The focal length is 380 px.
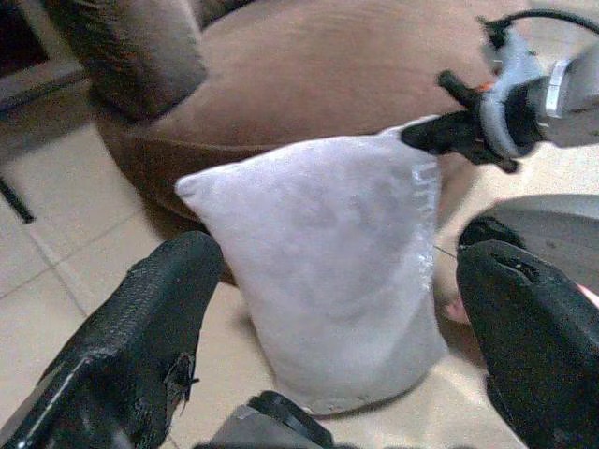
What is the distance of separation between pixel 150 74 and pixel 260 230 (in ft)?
0.807

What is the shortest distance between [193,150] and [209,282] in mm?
424

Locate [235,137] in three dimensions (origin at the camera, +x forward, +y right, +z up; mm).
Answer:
(466, -83, 105)

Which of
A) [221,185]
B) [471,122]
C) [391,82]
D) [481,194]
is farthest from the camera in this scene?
[481,194]

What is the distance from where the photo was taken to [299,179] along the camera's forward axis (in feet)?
1.236

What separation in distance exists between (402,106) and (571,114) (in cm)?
21.5

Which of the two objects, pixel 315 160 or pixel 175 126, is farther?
pixel 175 126

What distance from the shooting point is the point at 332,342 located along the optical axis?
0.432m

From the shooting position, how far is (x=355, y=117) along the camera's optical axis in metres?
0.450

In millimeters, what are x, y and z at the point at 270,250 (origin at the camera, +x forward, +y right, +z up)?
(385, -33, -27)

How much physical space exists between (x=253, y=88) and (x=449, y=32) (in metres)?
0.273

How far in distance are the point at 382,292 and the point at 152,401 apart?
367 millimetres

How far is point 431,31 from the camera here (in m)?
0.508

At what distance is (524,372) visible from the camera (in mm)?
74

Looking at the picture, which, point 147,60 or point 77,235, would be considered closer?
point 147,60

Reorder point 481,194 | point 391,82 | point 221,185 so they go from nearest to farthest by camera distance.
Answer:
point 221,185 → point 391,82 → point 481,194

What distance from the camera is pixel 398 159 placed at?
373 mm

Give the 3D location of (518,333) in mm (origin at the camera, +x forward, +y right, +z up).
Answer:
(76, 43, -22)

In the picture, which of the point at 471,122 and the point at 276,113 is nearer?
the point at 471,122

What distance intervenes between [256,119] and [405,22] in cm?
25.3

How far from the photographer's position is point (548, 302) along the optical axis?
0.068m

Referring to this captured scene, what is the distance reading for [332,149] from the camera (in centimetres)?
38.0

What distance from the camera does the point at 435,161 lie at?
0.382 meters
